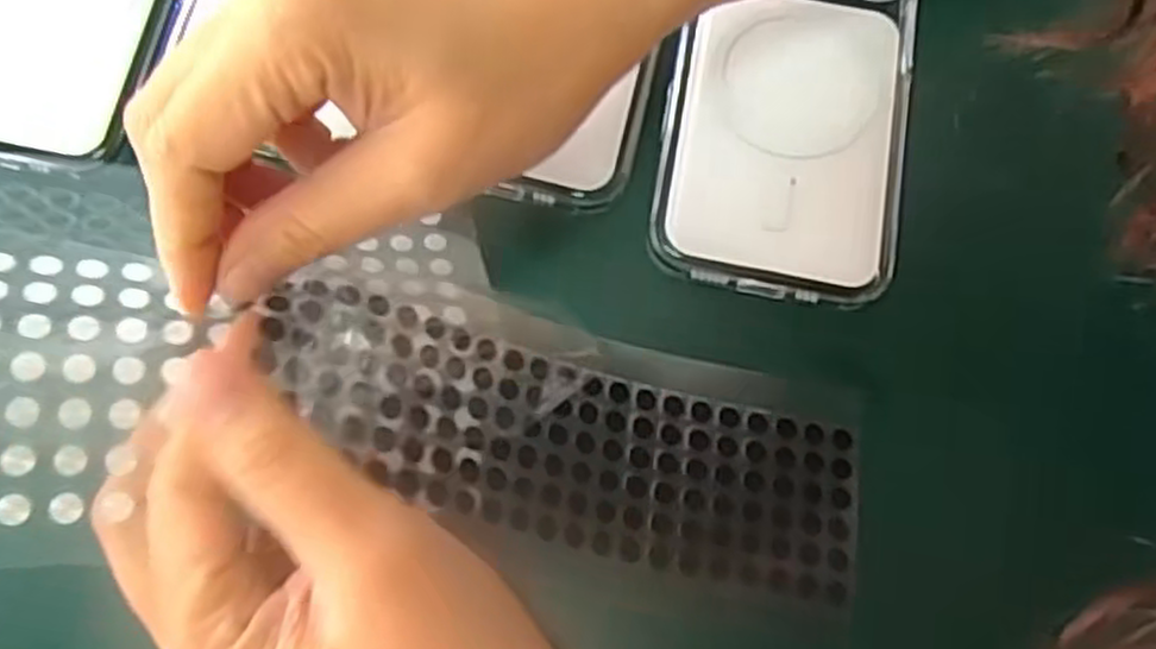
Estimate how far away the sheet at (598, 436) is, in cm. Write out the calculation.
Edge pixels: (266, 343), (857, 533)
True size ~ 17.2 cm
Size in the image = sqrt((857 - 266)**2 + (533 - 343)**2) = 621 px
Focal length ~ 880 px
Distance from the camera = focal length * true size / size in the image = 880 * 17.2 / 621 = 24.4 cm
